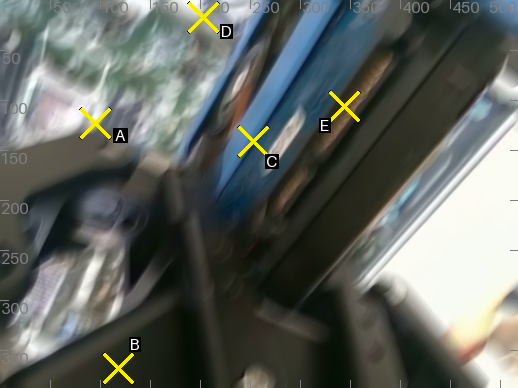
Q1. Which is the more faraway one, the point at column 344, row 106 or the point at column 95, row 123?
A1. The point at column 95, row 123

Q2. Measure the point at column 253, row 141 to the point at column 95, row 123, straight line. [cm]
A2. 39 cm

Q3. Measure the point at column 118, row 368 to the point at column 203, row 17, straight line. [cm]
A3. 41 cm

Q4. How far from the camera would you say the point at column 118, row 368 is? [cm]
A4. 6 cm

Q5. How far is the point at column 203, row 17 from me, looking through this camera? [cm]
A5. 42 cm

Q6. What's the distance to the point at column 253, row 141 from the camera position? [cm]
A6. 12 cm

